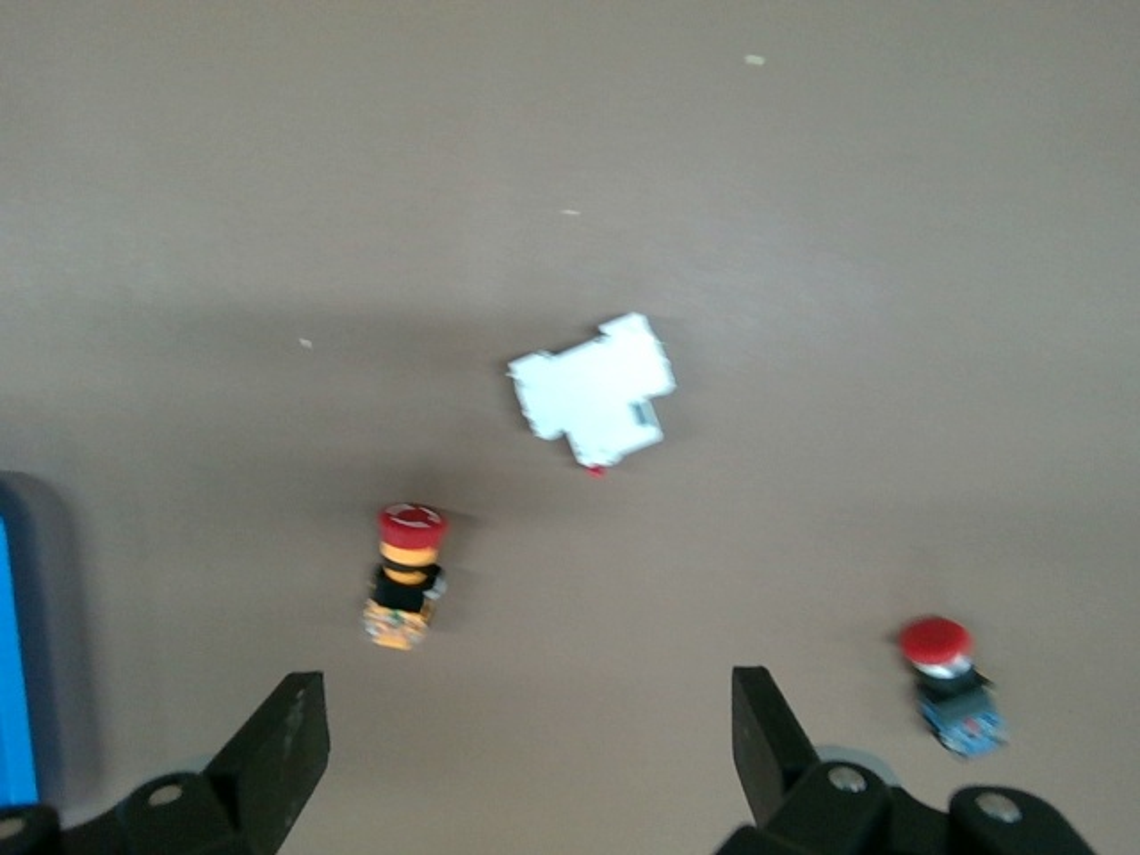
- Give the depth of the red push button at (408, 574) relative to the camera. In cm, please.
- Roughly 38.6 cm.
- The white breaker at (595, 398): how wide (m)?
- Looks like 0.081 m.
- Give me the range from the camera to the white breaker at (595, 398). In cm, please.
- Approximately 36.5 cm.
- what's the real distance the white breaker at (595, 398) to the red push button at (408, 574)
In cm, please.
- I get 14.5 cm.
